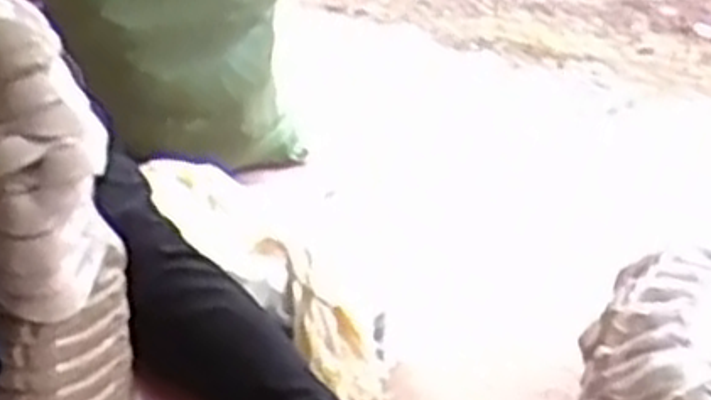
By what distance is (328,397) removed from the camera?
4.389ft

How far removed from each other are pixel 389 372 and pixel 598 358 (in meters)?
0.43

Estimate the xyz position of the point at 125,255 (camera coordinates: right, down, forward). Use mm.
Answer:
(-269, 65, 1356)

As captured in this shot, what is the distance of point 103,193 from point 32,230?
0.683ft

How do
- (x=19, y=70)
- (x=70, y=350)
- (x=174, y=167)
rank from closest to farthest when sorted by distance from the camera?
(x=19, y=70), (x=70, y=350), (x=174, y=167)

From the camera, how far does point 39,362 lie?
1271mm

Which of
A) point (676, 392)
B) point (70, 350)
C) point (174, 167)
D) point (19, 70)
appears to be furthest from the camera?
point (174, 167)

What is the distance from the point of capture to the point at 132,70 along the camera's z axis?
2.21 m

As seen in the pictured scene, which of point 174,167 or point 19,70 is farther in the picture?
point 174,167

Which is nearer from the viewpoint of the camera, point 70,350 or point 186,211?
point 70,350

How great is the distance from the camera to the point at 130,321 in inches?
54.41

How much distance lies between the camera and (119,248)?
1343 mm

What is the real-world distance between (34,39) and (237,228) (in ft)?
1.90

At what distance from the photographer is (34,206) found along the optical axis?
1171mm

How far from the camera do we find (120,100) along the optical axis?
2.22 metres

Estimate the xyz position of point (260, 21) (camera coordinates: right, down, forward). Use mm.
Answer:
(-181, -342, 2232)

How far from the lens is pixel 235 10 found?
2.19 m

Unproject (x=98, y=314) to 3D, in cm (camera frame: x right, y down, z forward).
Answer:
(-28.9, 12.9, 129.8)

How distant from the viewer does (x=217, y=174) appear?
5.700 ft

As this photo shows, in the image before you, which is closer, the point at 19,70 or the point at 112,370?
the point at 19,70

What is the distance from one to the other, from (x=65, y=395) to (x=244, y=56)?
1101 millimetres

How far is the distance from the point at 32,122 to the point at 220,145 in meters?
1.23

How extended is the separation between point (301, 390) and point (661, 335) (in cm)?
41.8
